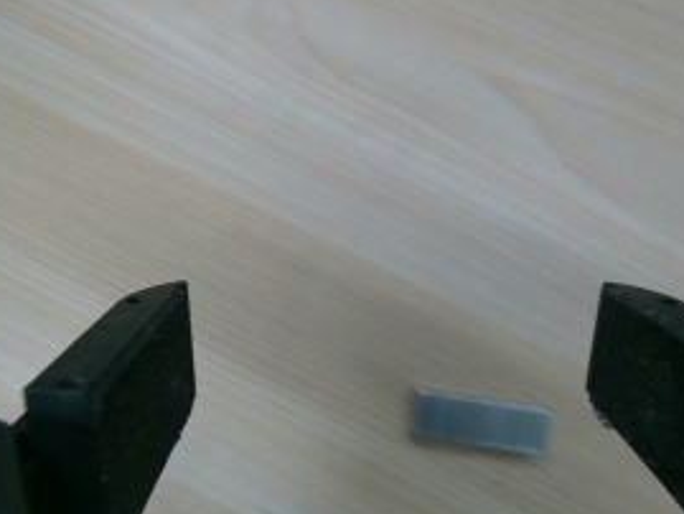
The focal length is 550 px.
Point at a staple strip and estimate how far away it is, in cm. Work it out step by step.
Pixel: (481, 423)
Opposite edges: (409, 410), (547, 433)
Span in pixels = √((547 − 409)² + (433 − 410)²) = 140 px
True span ≈ 3.7 cm
Depth = focal length × true span ÷ span in pixels = 550 × 3.7 ÷ 140 = 14.5 cm
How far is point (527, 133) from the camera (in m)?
0.17
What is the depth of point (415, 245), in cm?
16.2
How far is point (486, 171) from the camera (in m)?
0.16
